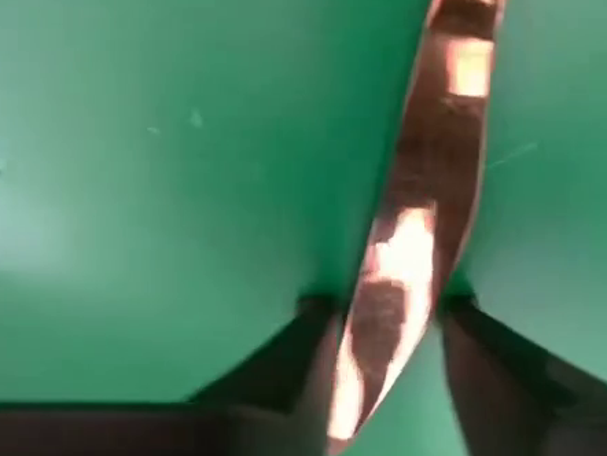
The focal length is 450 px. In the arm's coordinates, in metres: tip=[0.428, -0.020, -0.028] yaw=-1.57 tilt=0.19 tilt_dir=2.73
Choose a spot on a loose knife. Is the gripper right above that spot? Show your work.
Loose knife: pixel (416, 232)
Going straight down, the gripper lands at: (392, 309)
Offset right in the picture ≈ 0.004 m
Offset up in the picture ≈ 0.025 m
Picture right, in the arm's axes = (cos(yaw), sin(yaw)) = (cos(-1.57), sin(-1.57)) = (0.001, -1.000)
Picture up, in the arm's axes = (-sin(yaw), cos(yaw)) = (1.000, 0.001)
Move = offset right × picture right + offset up × picture up = 0.004 × (0.001, -1.000) + 0.025 × (1.000, 0.001) = (0.025, -0.004) m
Goal = tip + move = (0.428, -0.020) + (0.025, -0.004) = (0.453, -0.024) m
Distance to move = √(0.025² + (-0.004)²) = 0.025 m
Lined up (within 0.02 m)? 0.025 ≥ 0.02, so no
